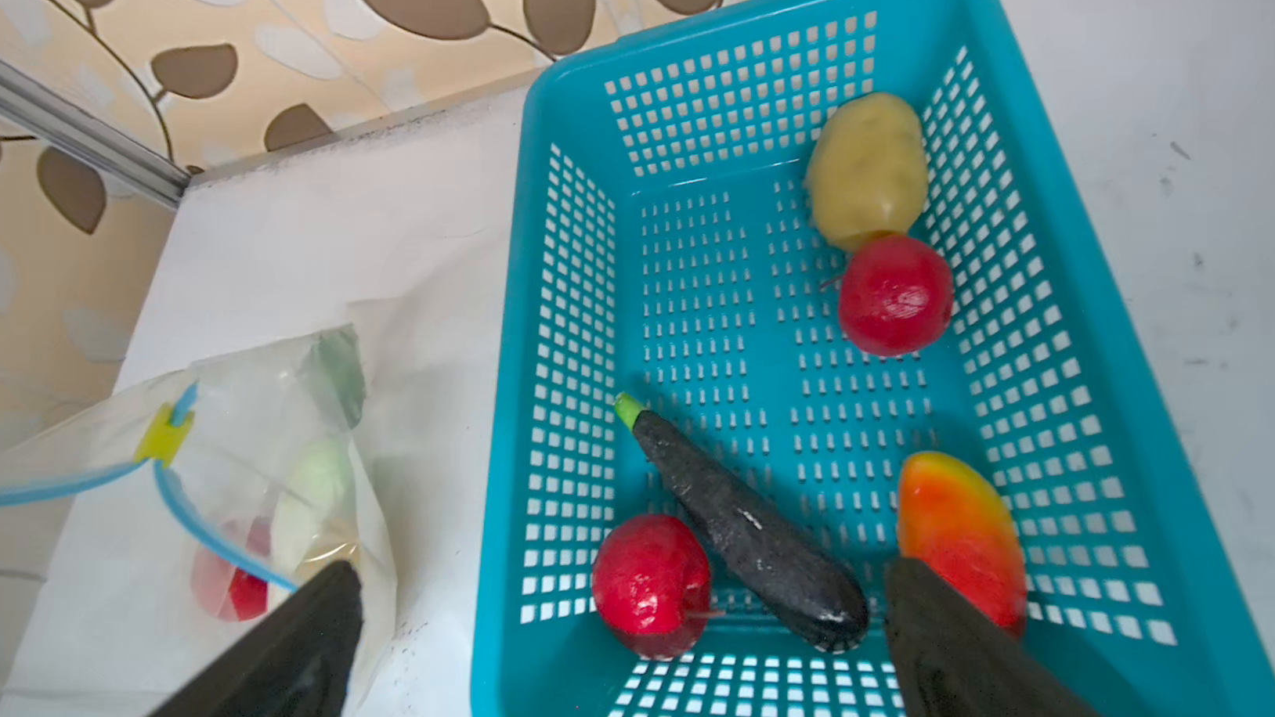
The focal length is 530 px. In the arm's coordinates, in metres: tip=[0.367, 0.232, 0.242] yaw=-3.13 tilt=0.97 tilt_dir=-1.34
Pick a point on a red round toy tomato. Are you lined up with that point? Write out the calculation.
Red round toy tomato: at (900, 286)
Where the gripper would land, going straight down: (741, 582)
Offset right in the image ≈ 0.096 m
Offset up in the image ≈ 0.125 m
Image right, in the arm's axes = (cos(yaw), sin(yaw)) = (cos(-3.13), sin(-3.13)) = (-1.000, -0.012)
Image up, in the arm's axes = (-sin(yaw), cos(yaw)) = (0.012, -1.000)
Move = offset right · image right + offset up · image up = 0.096 · (-1.000, -0.012) + 0.125 · (0.012, -1.000) = (-0.095, -0.126) m
Target = tip + move = (0.367, 0.232) + (-0.095, -0.126) = (0.272, 0.106) m
Distance to move = √((-0.095)² + (-0.126)²) = 0.158 m
Lined up (within 0.02 m)? 0.158 ≥ 0.02, so no
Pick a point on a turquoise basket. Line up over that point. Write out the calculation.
Turquoise basket: at (670, 298)
Where the gripper would land, going straight down: (741, 582)
Offset right in the image ≈ -0.033 m
Offset up in the image ≈ 0.164 m
Image right, in the arm's axes = (cos(yaw), sin(yaw)) = (cos(-3.13), sin(-3.13)) = (-1.000, -0.012)
Image up, in the arm's axes = (-sin(yaw), cos(yaw)) = (0.012, -1.000)
Move = offset right · image right + offset up · image up = -0.033 · (-1.000, -0.012) + 0.164 · (0.012, -1.000) = (0.035, -0.164) m
Target = tip + move = (0.367, 0.232) + (0.035, -0.164) = (0.402, 0.068) m
Distance to move = √(0.035² + (-0.164)²) = 0.168 m
Lined up already (within 0.02 m)? 0.168 ≥ 0.02, so no
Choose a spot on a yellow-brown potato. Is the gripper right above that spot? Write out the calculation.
Yellow-brown potato: at (868, 174)
Where the gripper would land, going straight down: (741, 582)
Offset right in the image ≈ 0.096 m
Offset up in the image ≈ 0.194 m
Image right, in the arm's axes = (cos(yaw), sin(yaw)) = (cos(-3.13), sin(-3.13)) = (-1.000, -0.012)
Image up, in the arm's axes = (-sin(yaw), cos(yaw)) = (0.012, -1.000)
Move = offset right · image right + offset up · image up = 0.096 · (-1.000, -0.012) + 0.194 · (0.012, -1.000) = (-0.094, -0.195) m
Target = tip + move = (0.367, 0.232) + (-0.094, -0.195) = (0.273, 0.037) m
Distance to move = √((-0.094)² + (-0.195)²) = 0.216 m
Lined up (within 0.02 m)? 0.216 ≥ 0.02, so no
